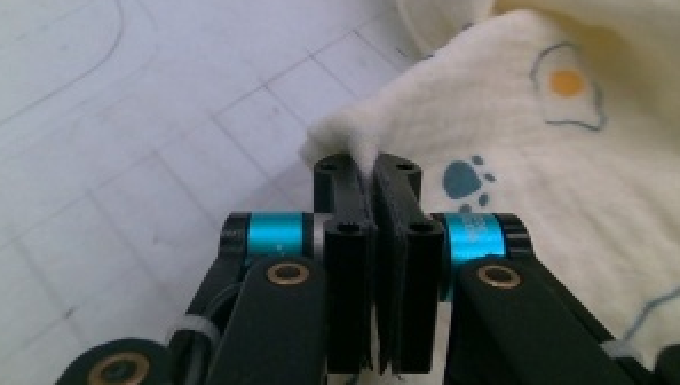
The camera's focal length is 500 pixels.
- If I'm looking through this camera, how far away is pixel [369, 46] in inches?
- The z-distance from the camera to pixel [369, 46] is 6.5 inches.
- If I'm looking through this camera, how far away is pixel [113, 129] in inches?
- The z-distance from the camera to pixel [113, 129] is 5.3 inches.
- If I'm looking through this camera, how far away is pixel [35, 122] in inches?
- The z-distance from the camera to pixel [35, 122] is 5.2 inches.
